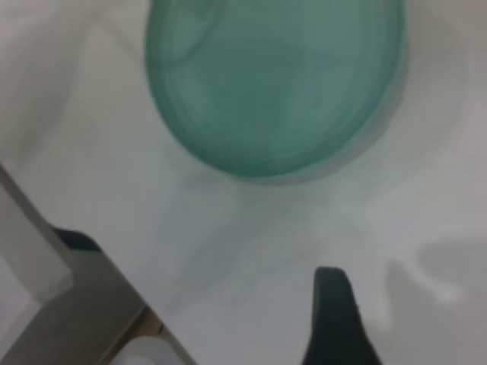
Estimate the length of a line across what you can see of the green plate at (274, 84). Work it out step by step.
Physical span ≈ 21.5 cm
Edge pixels: (151, 92), (401, 92)
Apparent span = 401 - 151 = 250 px
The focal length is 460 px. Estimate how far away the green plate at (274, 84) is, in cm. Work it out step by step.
Depth = focal length · physical span / apparent span = 460 · 21.5 / 250 = 39.6 cm
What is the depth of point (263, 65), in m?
0.40
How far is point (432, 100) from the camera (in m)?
0.34
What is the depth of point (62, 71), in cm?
48.7
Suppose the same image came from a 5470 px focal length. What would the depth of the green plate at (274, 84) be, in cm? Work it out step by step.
Depth = focal length · physical span / apparent span = 5470 · 21.5 / 250 = 470.4 cm
